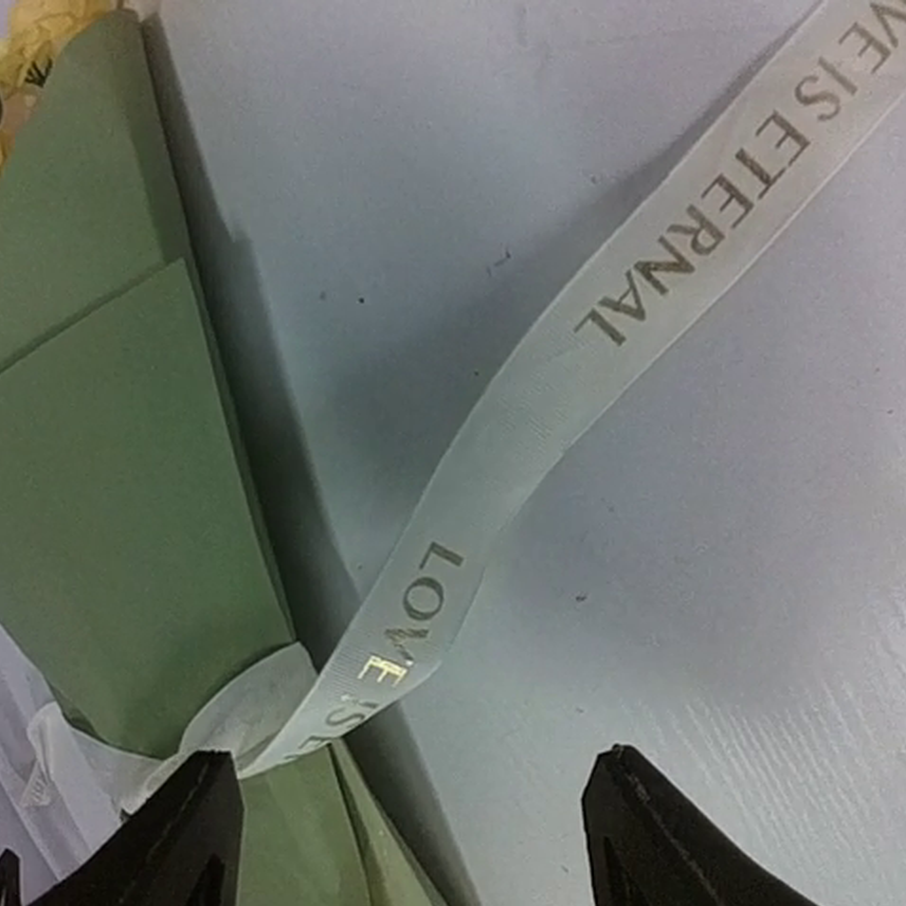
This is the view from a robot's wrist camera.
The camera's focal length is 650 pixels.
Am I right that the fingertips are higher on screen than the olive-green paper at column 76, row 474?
no
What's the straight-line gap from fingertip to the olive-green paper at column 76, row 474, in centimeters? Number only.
14.2
